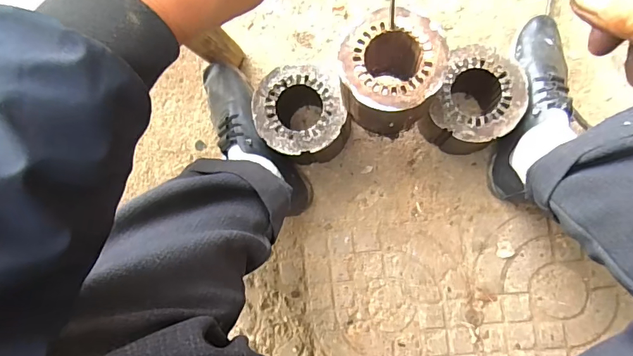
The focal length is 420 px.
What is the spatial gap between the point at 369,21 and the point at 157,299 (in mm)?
377

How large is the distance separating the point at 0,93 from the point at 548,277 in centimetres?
68.8

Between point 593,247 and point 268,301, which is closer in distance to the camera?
point 593,247

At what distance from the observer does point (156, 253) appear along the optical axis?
0.340 metres

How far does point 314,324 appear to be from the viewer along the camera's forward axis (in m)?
0.671

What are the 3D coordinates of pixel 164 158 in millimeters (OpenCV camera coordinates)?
(-259, -34, 722)

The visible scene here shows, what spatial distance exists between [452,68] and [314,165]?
0.255 metres

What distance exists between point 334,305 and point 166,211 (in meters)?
0.345

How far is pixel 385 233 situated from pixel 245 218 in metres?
0.266

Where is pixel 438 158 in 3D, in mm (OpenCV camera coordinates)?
(195, -31, 678)

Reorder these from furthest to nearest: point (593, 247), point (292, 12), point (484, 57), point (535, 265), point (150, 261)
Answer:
point (292, 12) → point (535, 265) → point (484, 57) → point (593, 247) → point (150, 261)

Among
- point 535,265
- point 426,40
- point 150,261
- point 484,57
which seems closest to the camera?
point 150,261

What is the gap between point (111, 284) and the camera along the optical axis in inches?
11.63

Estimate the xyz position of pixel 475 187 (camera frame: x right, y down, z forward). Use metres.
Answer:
(0.248, 0.015, 0.664)

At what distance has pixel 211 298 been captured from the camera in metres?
0.362

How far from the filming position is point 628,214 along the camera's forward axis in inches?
14.76

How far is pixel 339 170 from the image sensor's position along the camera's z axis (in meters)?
0.690

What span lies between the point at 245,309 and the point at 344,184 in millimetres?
255

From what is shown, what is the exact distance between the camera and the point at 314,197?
68.9cm

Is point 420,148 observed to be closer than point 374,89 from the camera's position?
No

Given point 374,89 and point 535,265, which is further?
point 535,265

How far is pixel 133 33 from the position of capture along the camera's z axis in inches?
9.24

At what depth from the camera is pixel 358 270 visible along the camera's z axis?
2.192 feet
